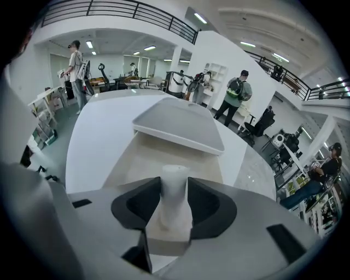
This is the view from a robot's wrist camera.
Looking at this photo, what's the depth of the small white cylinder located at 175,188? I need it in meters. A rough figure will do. about 0.16 meters
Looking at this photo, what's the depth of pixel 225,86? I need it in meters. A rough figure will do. about 2.67 meters
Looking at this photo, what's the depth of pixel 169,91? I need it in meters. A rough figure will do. about 3.19 meters
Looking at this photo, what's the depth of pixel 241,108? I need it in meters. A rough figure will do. about 2.34 meters
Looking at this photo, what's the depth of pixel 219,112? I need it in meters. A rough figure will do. about 2.21 meters
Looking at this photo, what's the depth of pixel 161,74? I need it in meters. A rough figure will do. about 7.02 meters
